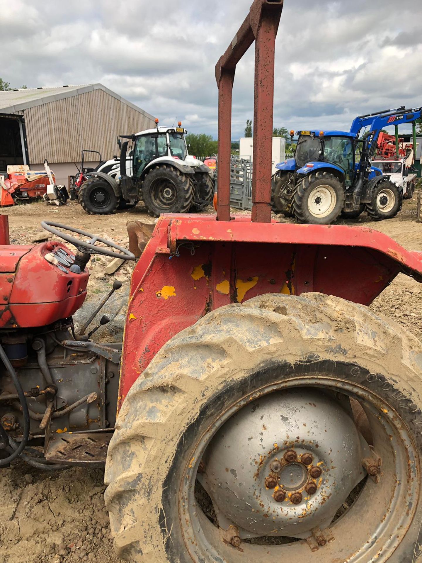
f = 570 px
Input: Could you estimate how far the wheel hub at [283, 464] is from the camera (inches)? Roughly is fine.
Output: 65 in
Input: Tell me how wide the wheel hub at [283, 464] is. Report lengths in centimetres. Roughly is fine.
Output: 47 cm
